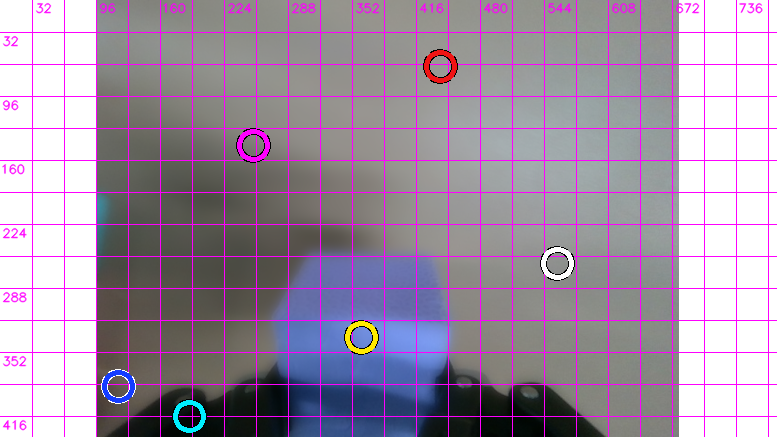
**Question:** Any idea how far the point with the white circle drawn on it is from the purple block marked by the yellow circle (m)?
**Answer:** 0.196

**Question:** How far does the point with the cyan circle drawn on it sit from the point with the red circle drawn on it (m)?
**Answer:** 0.225

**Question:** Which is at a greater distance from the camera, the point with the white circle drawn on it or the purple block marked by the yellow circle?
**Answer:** point with the white circle drawn on it

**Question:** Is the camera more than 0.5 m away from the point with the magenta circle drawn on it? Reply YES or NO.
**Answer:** NO

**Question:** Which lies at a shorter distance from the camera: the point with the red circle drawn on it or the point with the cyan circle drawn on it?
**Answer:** point with the cyan circle drawn on it

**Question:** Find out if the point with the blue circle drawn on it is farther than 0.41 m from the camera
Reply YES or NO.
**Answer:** NO

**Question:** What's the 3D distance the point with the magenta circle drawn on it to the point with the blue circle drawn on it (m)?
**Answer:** 0.216

